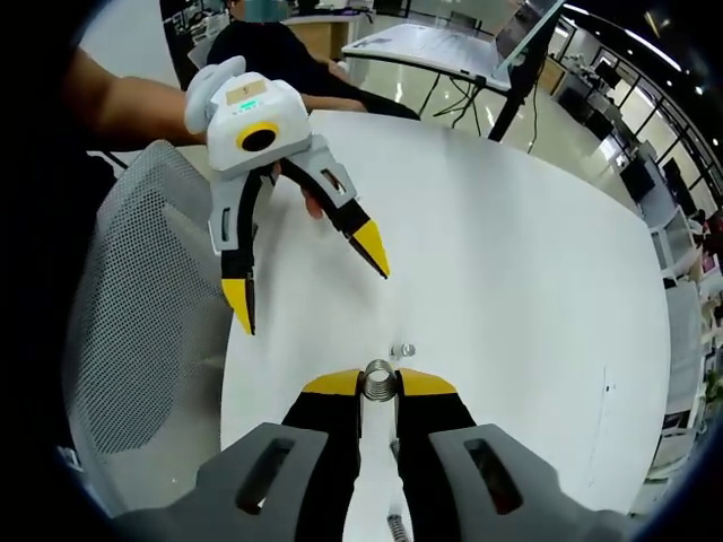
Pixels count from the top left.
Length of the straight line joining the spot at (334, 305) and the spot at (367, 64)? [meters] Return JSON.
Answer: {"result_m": 2.711}
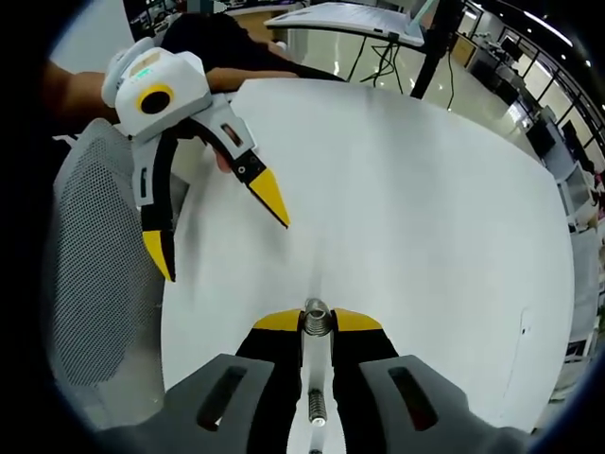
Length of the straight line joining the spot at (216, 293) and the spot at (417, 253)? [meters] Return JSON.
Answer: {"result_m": 0.235}
